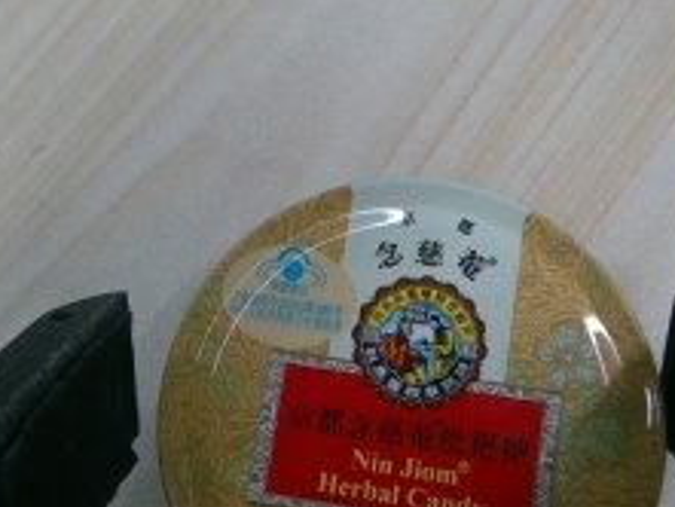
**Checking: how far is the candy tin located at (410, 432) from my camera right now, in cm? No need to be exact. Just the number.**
9

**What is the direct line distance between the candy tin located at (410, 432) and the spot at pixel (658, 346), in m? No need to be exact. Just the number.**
0.05

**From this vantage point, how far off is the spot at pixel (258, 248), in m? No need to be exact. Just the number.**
0.10

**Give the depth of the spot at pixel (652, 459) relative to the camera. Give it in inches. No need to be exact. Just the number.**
3

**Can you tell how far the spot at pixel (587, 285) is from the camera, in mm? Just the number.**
92

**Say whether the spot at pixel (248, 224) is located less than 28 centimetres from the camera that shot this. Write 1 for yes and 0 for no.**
1

